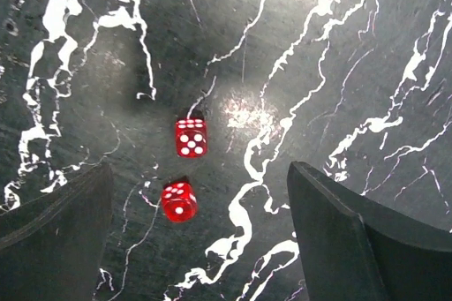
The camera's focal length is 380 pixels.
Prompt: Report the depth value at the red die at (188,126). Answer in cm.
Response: 21

